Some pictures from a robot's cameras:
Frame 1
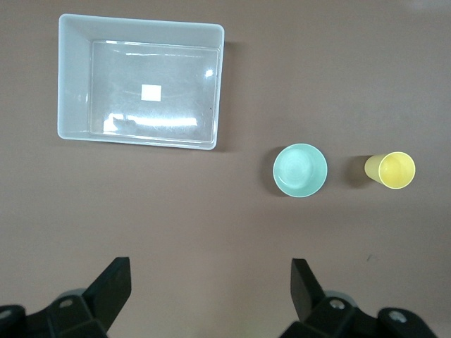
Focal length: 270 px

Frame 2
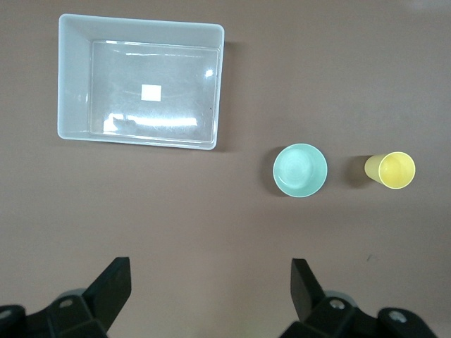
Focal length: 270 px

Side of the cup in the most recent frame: right.
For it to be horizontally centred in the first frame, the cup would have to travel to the left.
